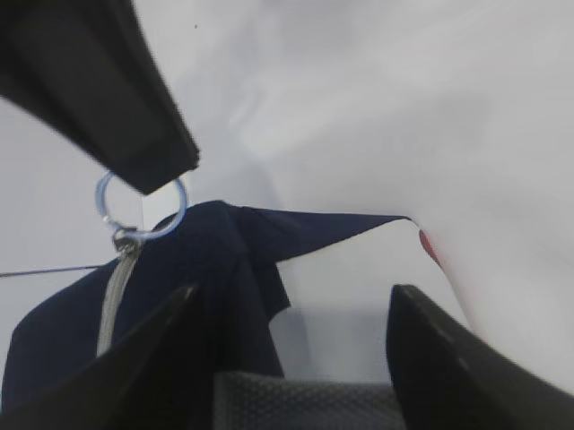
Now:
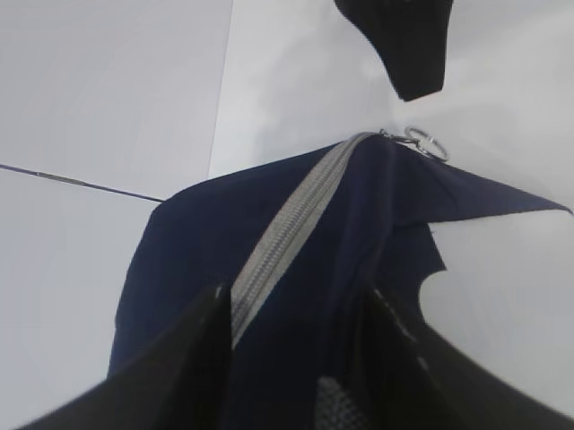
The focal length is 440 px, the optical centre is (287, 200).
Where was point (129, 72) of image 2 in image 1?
[37, 146]
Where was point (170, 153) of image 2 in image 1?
[100, 214]
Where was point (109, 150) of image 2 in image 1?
[34, 228]
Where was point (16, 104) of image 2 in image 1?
out of view
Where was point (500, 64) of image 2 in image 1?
[364, 76]
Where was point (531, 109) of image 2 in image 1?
[398, 117]
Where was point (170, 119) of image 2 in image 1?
[92, 180]
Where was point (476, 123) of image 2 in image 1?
[357, 137]
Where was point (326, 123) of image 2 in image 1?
[234, 156]
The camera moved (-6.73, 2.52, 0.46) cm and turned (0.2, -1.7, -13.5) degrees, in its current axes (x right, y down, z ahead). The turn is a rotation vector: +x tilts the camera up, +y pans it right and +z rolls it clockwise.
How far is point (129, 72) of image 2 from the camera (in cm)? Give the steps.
Match in image 1: (37, 146)
Lens distortion: small
Without the rotation = (37, 146) rotated by (-0.2, 1.7, 13.5) degrees = (73, 94)
Disparity in x = 73 − 129 = -56 px
Pixels from centre = 73 − 287 = -214 px
Depth = (focal length × move right − pixels from centre × move ahead) ÷ disparity = (440 × (-6.73) − (-214) × 0.46) ÷ (-56) = (-2961.2 − (-98.44)) ÷ (-56) = -2862.76 ÷ (-56) = 51.1 cm
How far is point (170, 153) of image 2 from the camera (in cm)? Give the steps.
Match in image 1: (100, 214)
Lens distortion: small
Without the rotation = (100, 214) rotated by (-0.2, 1.7, 13.5) degrees = (117, 173)
Disparity in x = 117 − 170 = -53 px
Pixels from centre = 117 − 287 = -170 px
Depth = (focal length × move right − pixels from centre × move ahead) ÷ disparity = (440 × (-6.73) − (-170) × 0.46) ÷ (-53) = (-2961.2 − (-78.2)) ÷ (-53) = -2883 ÷ (-53) = 54.4 cm
